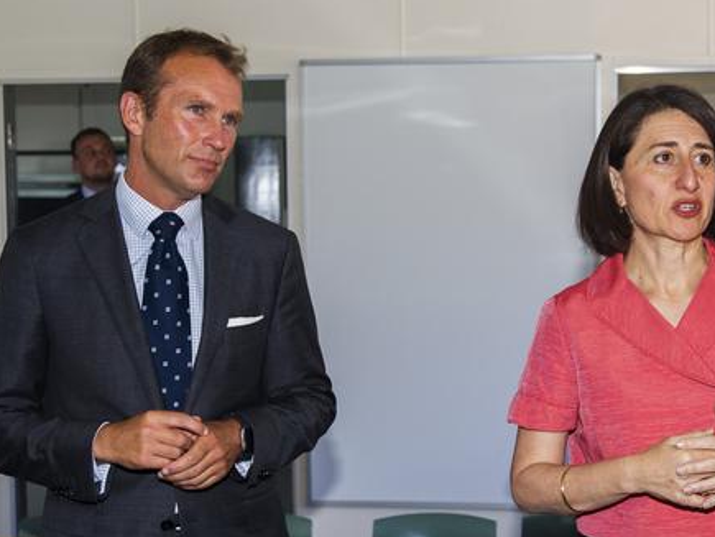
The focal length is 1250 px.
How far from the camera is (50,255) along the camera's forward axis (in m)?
2.32

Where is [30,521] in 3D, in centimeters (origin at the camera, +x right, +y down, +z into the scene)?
(-121, 94, 468)

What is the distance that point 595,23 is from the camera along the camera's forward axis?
6010mm

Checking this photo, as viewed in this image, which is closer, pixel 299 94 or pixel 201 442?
pixel 201 442

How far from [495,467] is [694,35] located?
229 centimetres

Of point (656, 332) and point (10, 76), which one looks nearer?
point (656, 332)

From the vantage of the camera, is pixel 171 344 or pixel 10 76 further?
pixel 10 76

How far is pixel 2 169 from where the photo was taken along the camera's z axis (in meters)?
6.64

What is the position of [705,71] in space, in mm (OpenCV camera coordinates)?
(1672, -947, 5960)

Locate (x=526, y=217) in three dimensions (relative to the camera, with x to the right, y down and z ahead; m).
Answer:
(0.82, -0.25, 6.00)

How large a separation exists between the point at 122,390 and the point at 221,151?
1.62 feet

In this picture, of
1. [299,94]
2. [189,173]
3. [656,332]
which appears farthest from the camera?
[299,94]

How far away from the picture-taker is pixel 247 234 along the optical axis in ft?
8.10

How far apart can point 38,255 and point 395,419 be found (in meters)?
3.94

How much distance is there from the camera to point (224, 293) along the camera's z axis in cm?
237

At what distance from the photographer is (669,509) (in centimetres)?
195

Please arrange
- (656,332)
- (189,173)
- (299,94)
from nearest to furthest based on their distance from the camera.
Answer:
(656,332), (189,173), (299,94)

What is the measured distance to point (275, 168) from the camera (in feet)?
31.1

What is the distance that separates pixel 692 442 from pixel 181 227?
1088 millimetres

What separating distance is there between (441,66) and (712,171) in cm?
408

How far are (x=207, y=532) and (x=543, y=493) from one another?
639 mm

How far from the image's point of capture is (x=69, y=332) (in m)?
2.28

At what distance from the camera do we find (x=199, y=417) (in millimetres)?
2251
